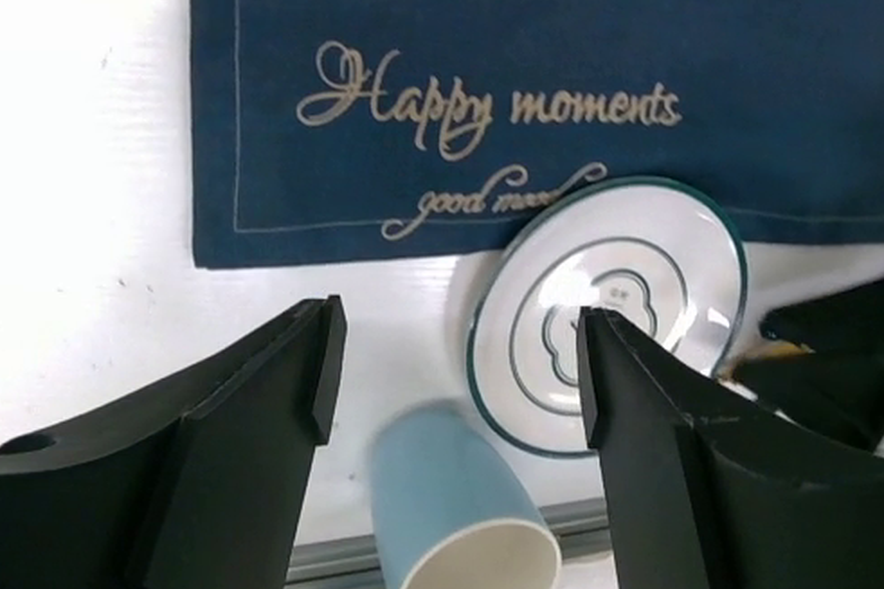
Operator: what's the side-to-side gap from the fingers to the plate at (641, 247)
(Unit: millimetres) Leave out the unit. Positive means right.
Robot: 95
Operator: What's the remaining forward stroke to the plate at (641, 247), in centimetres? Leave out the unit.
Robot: 17.5
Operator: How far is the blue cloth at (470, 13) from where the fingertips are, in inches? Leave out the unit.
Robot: 8.2
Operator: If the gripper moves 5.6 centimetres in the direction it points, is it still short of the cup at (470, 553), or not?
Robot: no
